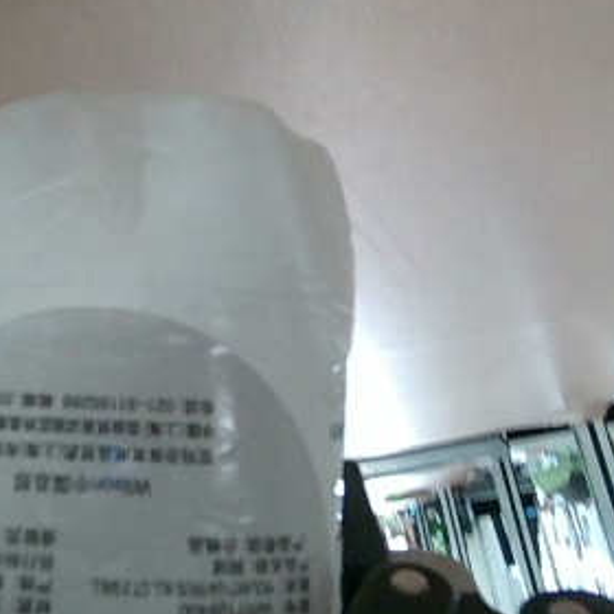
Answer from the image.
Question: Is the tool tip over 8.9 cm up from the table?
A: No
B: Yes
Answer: B

